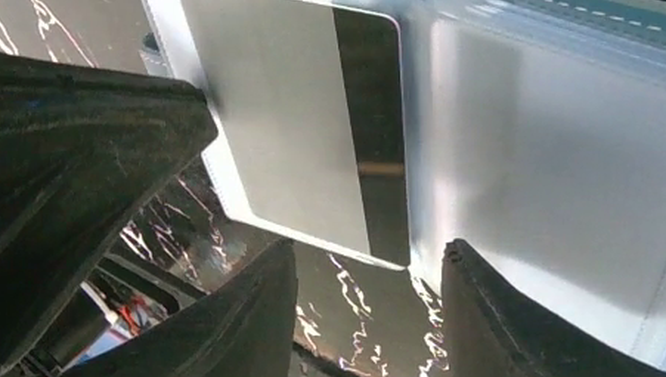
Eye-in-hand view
Can you measure the surface at 635,49 to the surface at 395,349? Use a full sentence.
=> The real-world distance between the surface at 635,49 and the surface at 395,349 is approximately 17.9 centimeters.
Can you measure the surface at 646,74 to the surface at 142,253? Use a full sentence.
=> The real-world distance between the surface at 646,74 and the surface at 142,253 is approximately 33.2 centimeters.
Can you measure the surface at 191,219 to the surface at 589,163? Use a full sentence.
=> The real-world distance between the surface at 191,219 and the surface at 589,163 is approximately 21.4 centimeters.
What distance separates the surface at 635,49 from the camera? Use a full sentence.
=> In this image, the depth of the surface at 635,49 is roughly 9.9 centimeters.
How far is the surface at 395,349 from where the picture was taken? Use a full sentence.
=> Along the camera's viewing axis, the surface at 395,349 is 25.5 centimeters out.
What's the camera's distance to the surface at 589,163? Use a full sentence.
=> Looking through the camera, the surface at 589,163 is about 11.5 centimeters away.
Which one is closer to the lens, the surface at 191,219 or the surface at 142,253, in this image? Use a full sentence.
=> In this photo, of the surface at 191,219 and the surface at 142,253, the one closer to the camera is the surface at 191,219.
